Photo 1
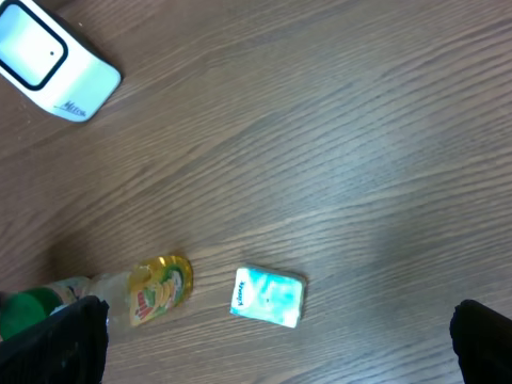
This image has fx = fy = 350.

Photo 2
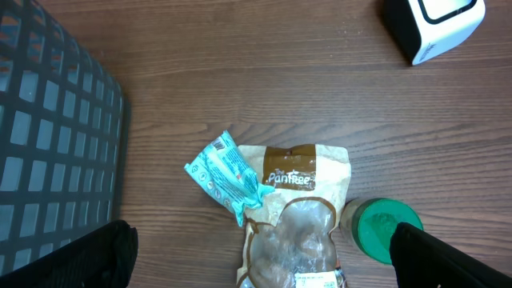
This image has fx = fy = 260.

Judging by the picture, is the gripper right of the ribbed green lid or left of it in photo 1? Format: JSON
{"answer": "right"}
